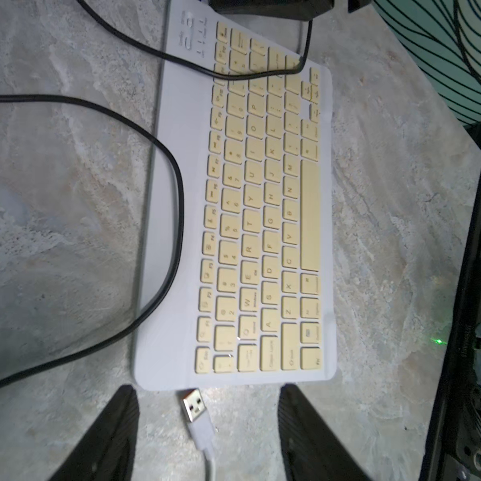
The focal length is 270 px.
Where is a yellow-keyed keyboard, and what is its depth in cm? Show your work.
Pixel: (258, 331)
Endpoints: (255, 79), (258, 371)
Size in pixels = √((258 − 255)² + (371 − 79)²) = 292 px
True size ≈ 20.1 cm
Distance = focal length × true size ÷ size in pixels = 270 × 20.1 ÷ 292 = 18.6 cm
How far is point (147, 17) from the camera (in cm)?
18.5
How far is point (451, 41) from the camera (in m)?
0.344
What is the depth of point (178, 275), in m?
0.165
